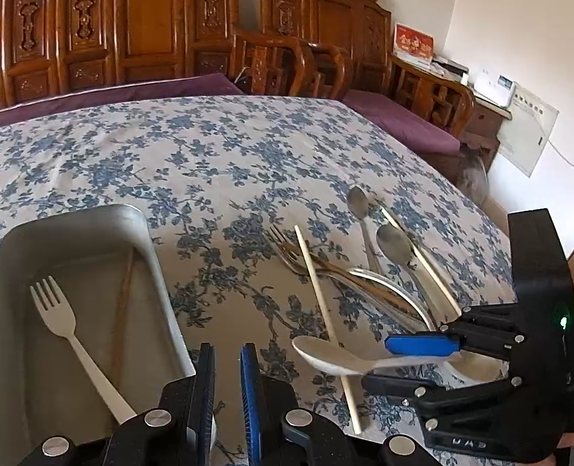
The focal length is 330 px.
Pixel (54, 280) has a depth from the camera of 21 centimeters.
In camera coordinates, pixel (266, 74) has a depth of 97 centimeters.
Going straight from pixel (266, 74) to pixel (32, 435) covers 106 centimeters.
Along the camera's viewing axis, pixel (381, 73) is 152 centimeters out.
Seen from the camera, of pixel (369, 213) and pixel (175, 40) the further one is pixel (175, 40).
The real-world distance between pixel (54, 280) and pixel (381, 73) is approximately 170 centimeters.
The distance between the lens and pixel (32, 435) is 13 centimeters.
